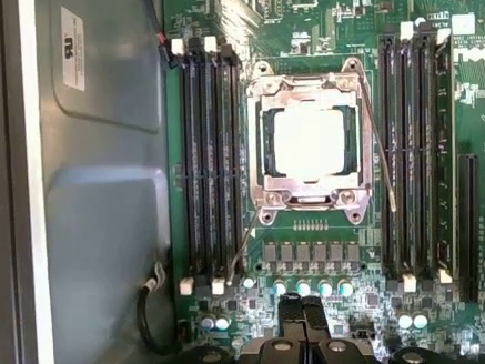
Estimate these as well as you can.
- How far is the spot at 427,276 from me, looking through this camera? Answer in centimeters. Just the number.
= 25.4
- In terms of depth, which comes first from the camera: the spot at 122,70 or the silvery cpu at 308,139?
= spot at 122,70
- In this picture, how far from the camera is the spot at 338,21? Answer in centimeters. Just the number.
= 27.1
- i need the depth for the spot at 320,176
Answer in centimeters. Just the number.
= 26.9
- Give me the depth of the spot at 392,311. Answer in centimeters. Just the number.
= 27.2
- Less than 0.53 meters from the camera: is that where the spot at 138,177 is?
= yes
